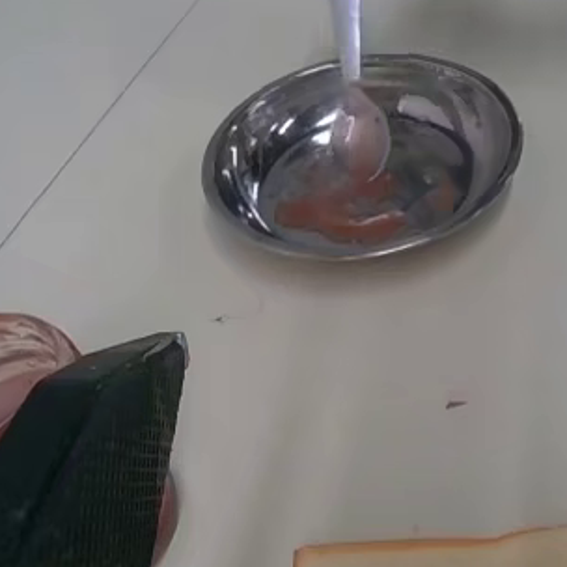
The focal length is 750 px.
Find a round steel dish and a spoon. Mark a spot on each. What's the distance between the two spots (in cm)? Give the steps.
Round steel dish: pixel (456, 125), depth ≈ 33.8 cm
Spoon: pixel (360, 137), depth ≈ 35.3 cm
Gap across the image ≈ 4.4 cm
Depth gap = 35.3 - 33.8 = 1.5 cm
Distance = sqrt(gap across the image^2 + depth gap^2) = sqrt(4.4^2 + 1.5^2) = 4.6 cm
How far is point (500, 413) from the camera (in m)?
0.26
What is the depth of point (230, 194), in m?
0.33
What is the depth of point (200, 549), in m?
0.24
